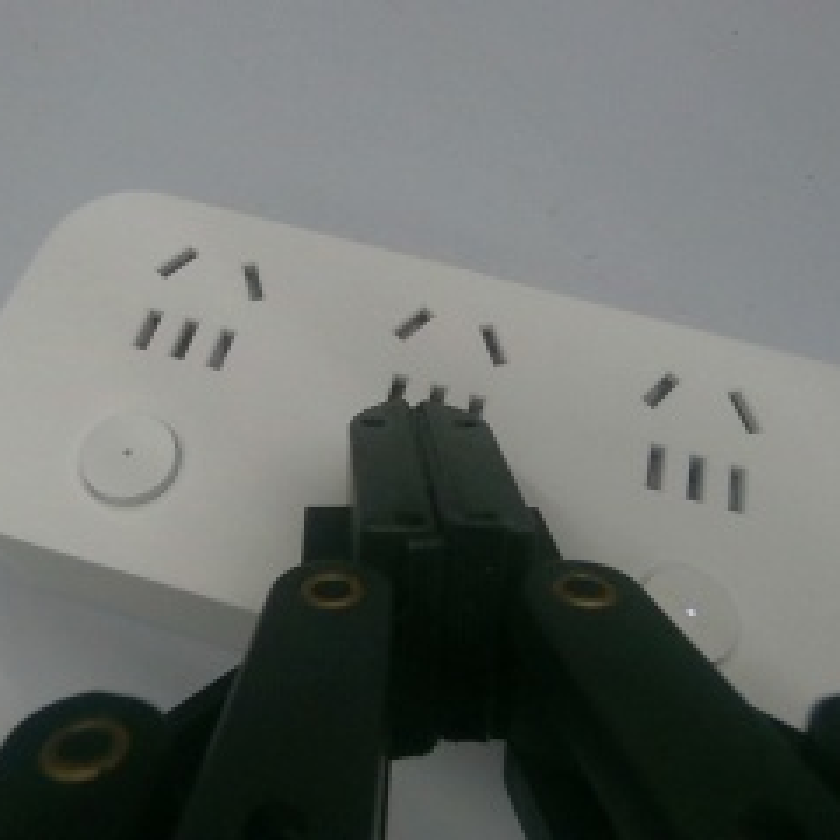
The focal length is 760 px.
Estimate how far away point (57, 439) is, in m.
0.115
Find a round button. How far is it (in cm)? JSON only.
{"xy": [127, 449], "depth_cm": 11.3}
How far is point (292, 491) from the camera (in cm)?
11.2
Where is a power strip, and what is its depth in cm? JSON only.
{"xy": [831, 505], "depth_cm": 11.5}
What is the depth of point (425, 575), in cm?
7.3
